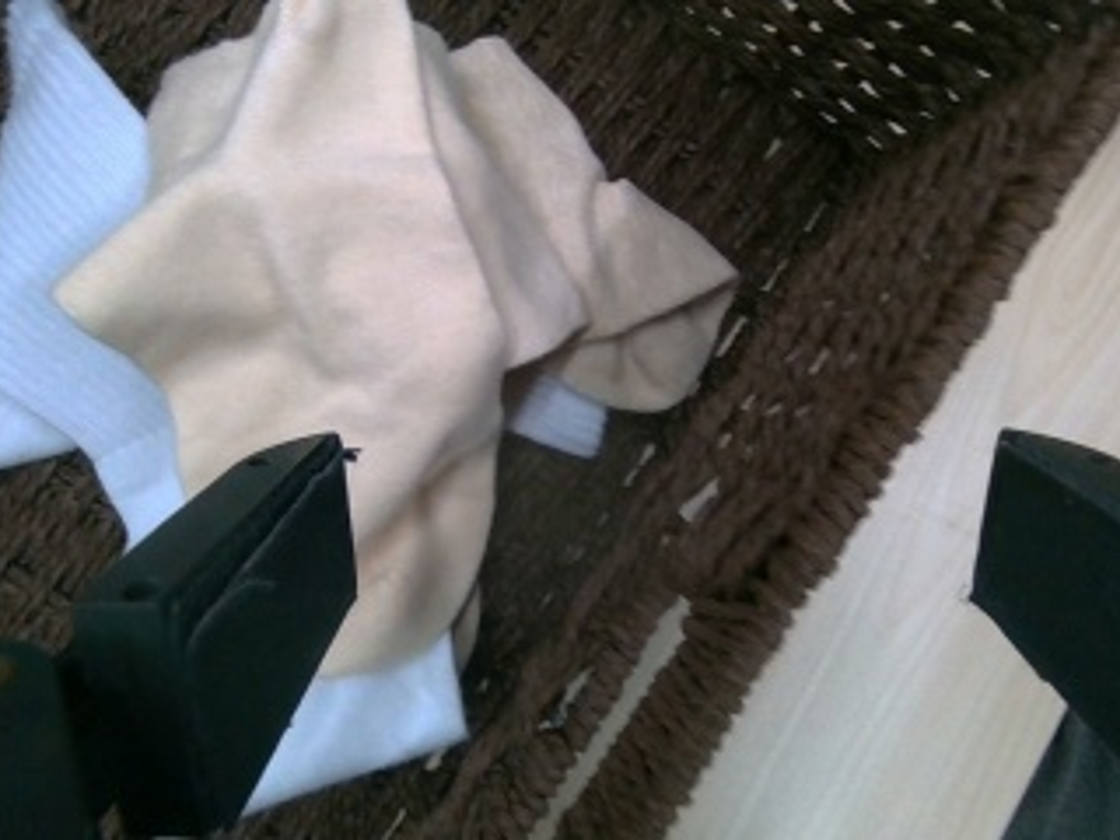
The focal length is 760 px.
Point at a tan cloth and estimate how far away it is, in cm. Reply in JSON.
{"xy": [383, 239], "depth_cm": 15.8}
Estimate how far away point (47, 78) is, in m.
0.168
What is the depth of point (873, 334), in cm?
15.3
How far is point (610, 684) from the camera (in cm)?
16.6
